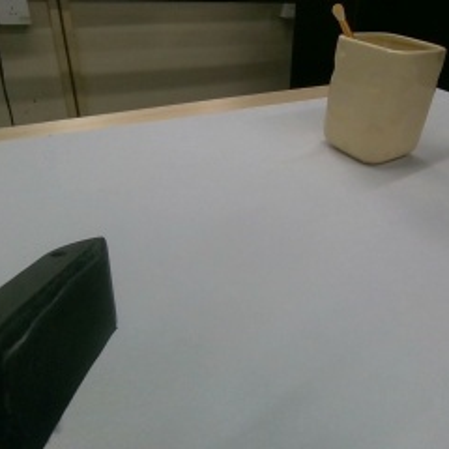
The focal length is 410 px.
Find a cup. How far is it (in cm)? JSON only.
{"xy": [388, 64], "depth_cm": 35.1}
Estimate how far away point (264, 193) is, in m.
0.345
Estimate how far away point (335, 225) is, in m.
0.313
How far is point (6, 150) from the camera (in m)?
0.364
